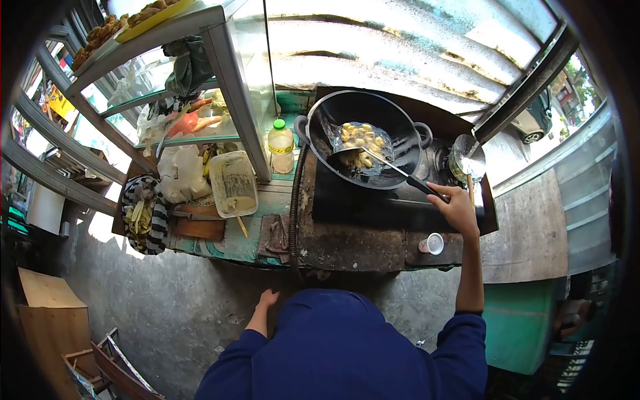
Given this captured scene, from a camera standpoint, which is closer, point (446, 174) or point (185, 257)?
point (446, 174)

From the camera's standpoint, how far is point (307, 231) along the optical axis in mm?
664

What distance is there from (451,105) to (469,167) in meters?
0.260

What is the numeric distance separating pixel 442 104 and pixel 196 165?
95.2cm

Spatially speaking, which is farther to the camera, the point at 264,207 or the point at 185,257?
the point at 185,257

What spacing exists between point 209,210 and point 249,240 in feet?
0.584

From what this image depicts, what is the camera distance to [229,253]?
63.4cm

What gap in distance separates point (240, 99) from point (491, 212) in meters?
0.950

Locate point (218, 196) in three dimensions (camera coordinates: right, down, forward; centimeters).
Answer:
(-30.3, -3.0, 62.1)

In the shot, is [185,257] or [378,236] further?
[185,257]

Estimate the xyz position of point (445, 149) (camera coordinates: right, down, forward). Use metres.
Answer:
(0.563, -0.241, 0.711)

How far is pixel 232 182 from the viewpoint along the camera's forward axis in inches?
26.03

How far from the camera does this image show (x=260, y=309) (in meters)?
0.544

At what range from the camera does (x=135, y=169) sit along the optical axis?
0.559 metres

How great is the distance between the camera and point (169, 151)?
636mm

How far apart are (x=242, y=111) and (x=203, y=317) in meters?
1.429

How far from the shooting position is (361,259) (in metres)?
0.644

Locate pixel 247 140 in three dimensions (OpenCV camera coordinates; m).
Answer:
(-0.155, -0.159, 0.462)

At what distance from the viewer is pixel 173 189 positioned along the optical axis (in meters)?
0.625

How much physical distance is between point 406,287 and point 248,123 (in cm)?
149.5

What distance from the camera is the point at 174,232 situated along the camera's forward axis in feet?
2.066
